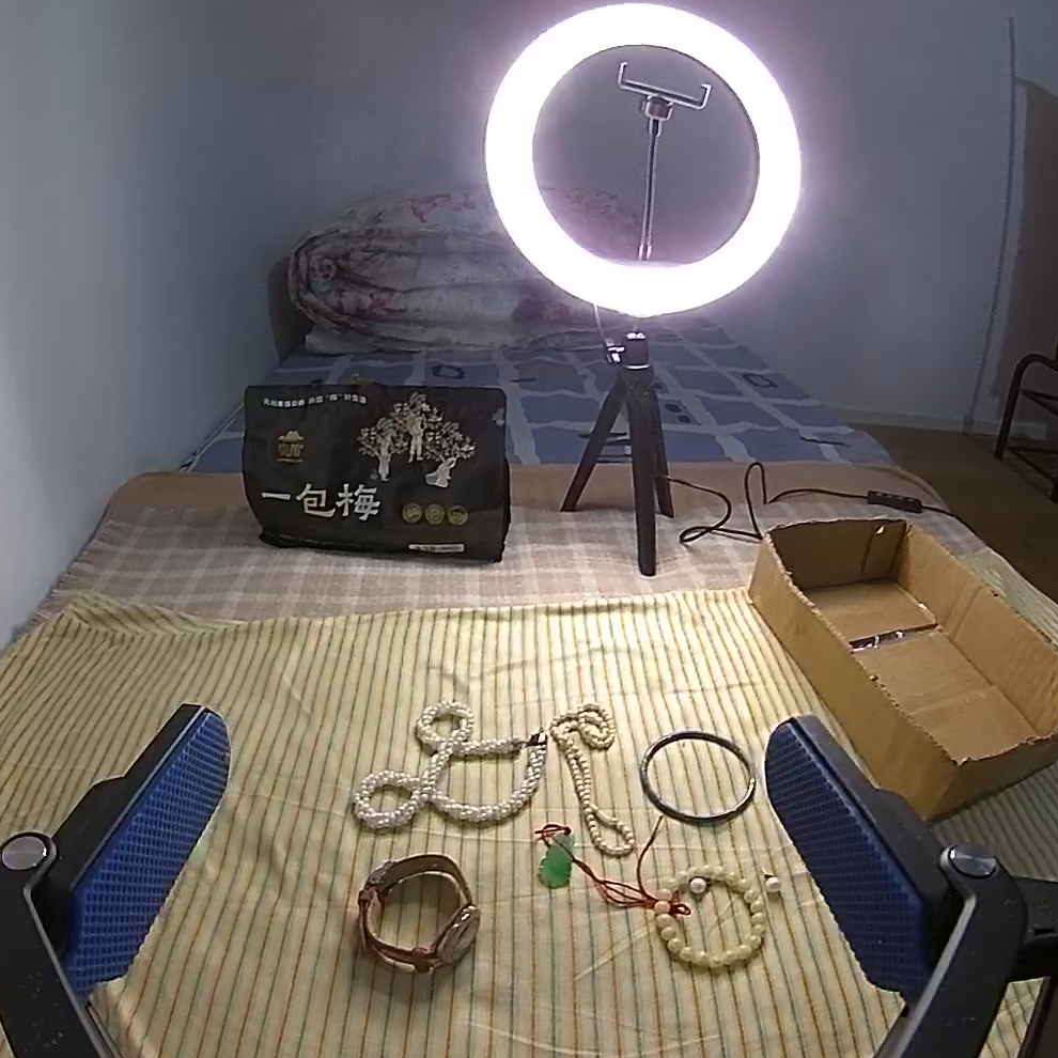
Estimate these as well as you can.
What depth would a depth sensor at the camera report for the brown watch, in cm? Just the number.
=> 26.4
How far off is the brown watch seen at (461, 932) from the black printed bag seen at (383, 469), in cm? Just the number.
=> 38.3
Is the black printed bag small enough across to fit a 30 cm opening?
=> yes
